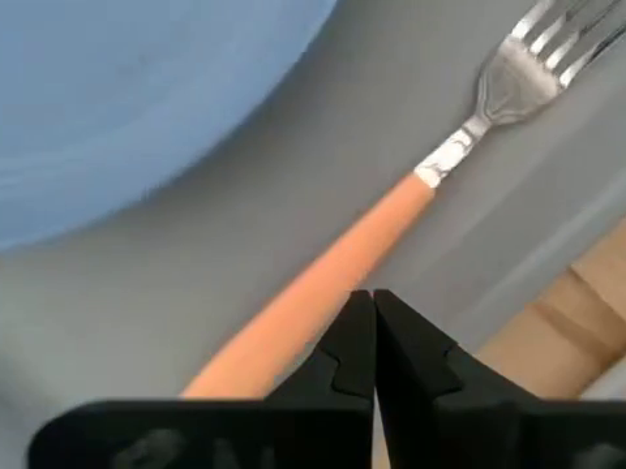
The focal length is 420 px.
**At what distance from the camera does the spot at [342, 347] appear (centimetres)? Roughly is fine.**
Depth: 7 centimetres.

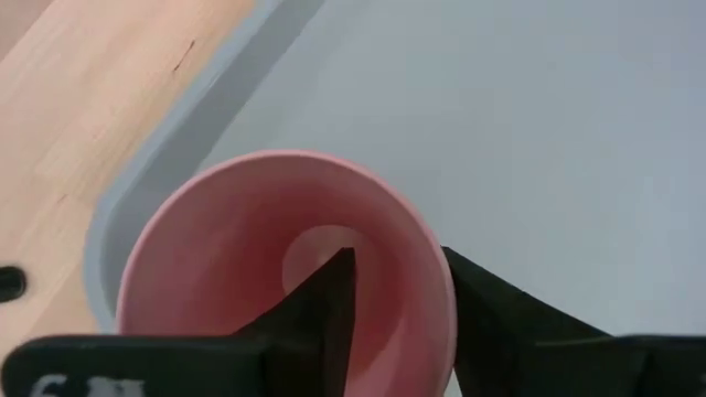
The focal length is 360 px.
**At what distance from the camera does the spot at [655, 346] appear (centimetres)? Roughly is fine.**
Depth: 3 centimetres.

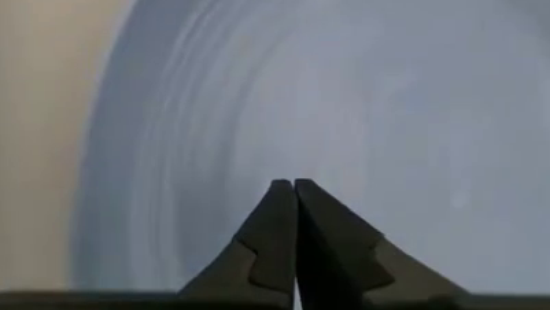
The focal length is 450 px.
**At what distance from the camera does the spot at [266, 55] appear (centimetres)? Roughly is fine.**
Depth: 16 centimetres.

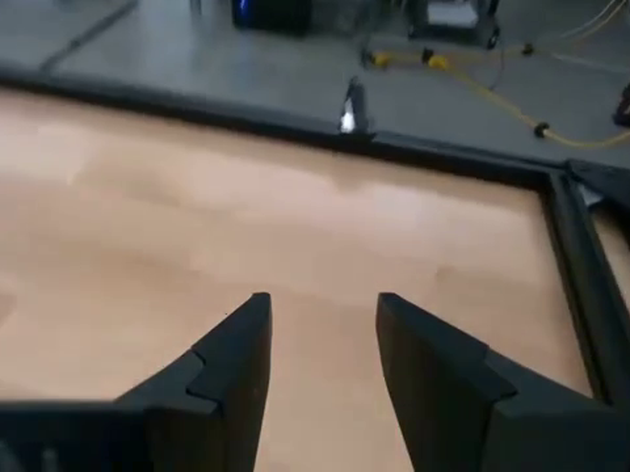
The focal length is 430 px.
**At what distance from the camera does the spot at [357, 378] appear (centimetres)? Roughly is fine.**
Depth: 22 centimetres.

